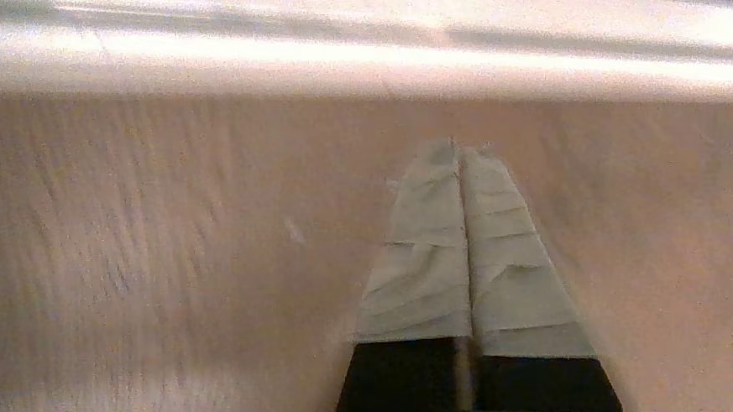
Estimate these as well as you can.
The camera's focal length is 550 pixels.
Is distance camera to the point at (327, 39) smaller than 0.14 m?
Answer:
No
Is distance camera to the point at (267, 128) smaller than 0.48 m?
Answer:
Yes
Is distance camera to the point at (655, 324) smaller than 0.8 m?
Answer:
Yes
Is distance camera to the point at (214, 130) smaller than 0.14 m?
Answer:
No
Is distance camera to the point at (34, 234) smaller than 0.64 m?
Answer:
Yes
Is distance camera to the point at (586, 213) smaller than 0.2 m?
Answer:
No
